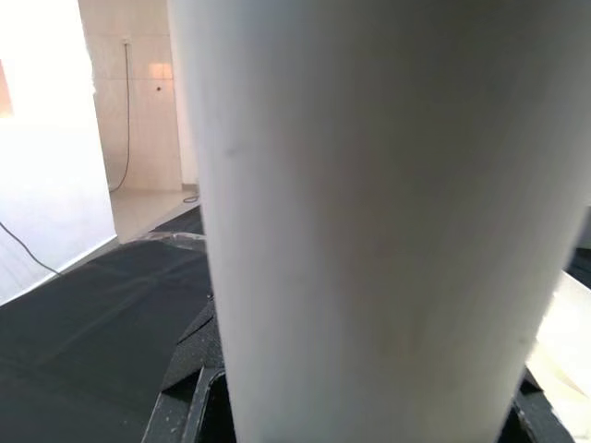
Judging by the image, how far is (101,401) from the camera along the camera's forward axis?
1.097 ft

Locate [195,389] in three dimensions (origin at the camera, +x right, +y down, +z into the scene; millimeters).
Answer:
(-17, 29, 62)

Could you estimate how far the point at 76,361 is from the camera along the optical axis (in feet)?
1.26

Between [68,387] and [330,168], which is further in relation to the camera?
[68,387]

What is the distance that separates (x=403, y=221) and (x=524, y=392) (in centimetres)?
4.4

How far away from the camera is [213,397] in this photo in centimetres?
6.3

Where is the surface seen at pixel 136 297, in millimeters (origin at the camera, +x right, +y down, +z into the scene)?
(-219, 112, 510)

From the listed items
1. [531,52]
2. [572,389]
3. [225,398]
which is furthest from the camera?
[572,389]

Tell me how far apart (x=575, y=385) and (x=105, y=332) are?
1.556 ft

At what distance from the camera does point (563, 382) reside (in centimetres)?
31.6

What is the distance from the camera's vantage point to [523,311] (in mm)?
54

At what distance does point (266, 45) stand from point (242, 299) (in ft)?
0.12

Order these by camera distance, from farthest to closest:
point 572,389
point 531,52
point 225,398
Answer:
point 572,389
point 225,398
point 531,52

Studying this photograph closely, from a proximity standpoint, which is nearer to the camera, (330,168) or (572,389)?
(330,168)

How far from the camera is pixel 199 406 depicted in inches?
2.37

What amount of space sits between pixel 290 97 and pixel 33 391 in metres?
0.42

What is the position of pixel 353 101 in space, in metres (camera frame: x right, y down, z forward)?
(0.007, -0.013, 0.044)

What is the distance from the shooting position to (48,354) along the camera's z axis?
1.292 feet

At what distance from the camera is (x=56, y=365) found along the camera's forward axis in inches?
14.90

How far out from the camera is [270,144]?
0.05m

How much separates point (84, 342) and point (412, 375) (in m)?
0.45

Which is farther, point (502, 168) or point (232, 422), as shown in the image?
point (232, 422)
